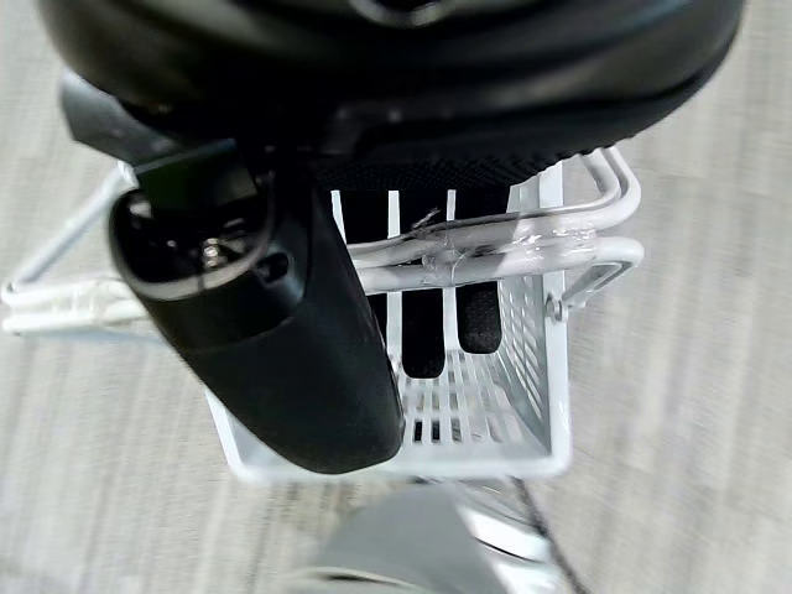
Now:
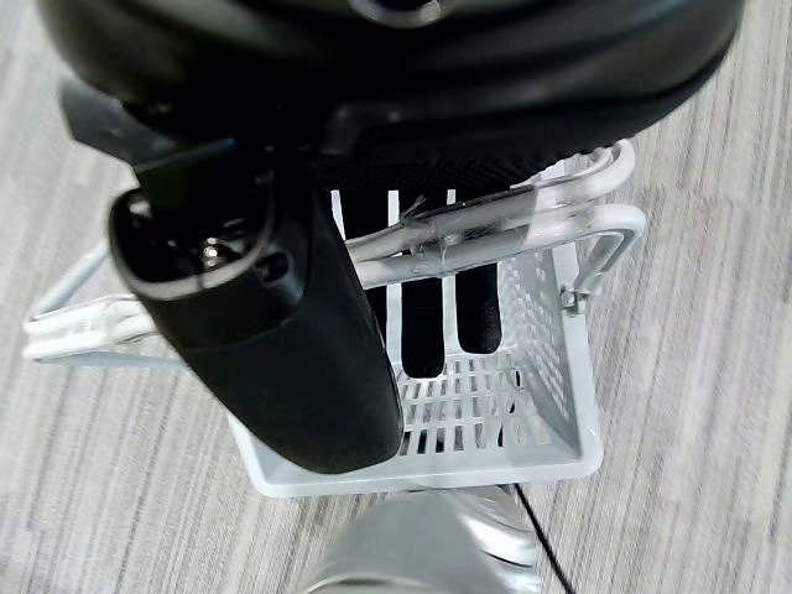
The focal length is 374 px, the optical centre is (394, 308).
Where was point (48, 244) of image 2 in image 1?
[6, 216]
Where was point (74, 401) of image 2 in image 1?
[36, 380]
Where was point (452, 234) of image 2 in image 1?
moved
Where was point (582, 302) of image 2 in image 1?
moved
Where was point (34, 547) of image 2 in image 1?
[1, 530]
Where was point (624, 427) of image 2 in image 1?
[591, 398]
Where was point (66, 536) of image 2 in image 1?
[31, 518]
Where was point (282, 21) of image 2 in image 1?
on the gripper
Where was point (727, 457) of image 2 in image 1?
[688, 426]
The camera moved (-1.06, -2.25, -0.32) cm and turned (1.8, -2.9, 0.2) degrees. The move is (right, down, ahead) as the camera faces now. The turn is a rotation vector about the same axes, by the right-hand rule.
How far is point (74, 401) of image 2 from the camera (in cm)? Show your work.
Match in image 1: (36, 380)
Lens distortion: small
Without the rotation = (36, 380) rotated by (-1.8, 2.9, -0.2) degrees = (69, 390)
Shift in y = 390 - 401 = -11 px
Pixels from centre = 390 - 308 = 82 px
Depth = (focal length · move down - pixels from centre · move ahead) / shift = (374 · (-2.25) - 82 · (-0.32)) / (-11) = (-841.5 - (-26.24)) / (-11) = -815.26 / (-11) = 74.1 cm
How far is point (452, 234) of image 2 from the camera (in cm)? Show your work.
Match in image 1: it moved, so can't triangulate
Depth ≈ 9.8 cm
